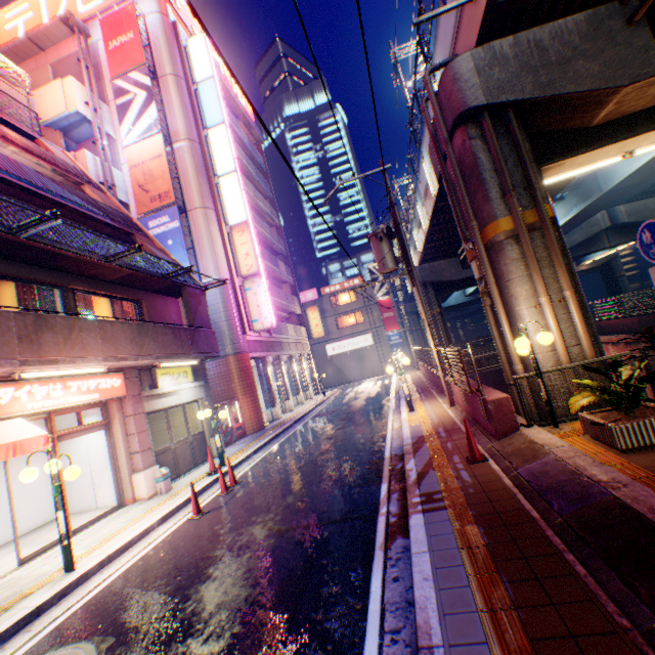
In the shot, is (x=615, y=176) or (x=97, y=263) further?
(x=615, y=176)

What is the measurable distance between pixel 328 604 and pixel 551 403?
6199 mm

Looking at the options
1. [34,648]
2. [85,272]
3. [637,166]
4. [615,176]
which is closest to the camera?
[34,648]

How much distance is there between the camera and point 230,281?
64.6 ft

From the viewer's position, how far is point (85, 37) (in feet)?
65.8

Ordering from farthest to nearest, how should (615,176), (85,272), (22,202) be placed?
(615,176)
(22,202)
(85,272)

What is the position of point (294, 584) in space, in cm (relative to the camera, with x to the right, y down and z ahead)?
(-47, 361, 459)

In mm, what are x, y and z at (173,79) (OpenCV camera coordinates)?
(-9649, -15547, 20516)

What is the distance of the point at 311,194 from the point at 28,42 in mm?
57623

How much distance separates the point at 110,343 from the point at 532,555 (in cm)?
1021

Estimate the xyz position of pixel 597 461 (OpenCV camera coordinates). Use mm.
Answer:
(4069, 2015, 4941)

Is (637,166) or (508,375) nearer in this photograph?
(508,375)

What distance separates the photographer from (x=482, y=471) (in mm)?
6152

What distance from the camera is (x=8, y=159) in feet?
35.5

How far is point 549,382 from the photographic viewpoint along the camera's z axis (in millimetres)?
7344

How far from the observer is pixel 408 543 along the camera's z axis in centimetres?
482

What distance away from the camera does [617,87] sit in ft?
24.2

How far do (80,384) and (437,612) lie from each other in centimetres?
991

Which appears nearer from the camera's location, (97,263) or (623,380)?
(623,380)

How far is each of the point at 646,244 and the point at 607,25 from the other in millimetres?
7140

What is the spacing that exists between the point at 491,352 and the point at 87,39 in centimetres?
3747

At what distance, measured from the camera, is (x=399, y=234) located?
12.9m

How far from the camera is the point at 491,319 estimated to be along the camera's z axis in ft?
31.6
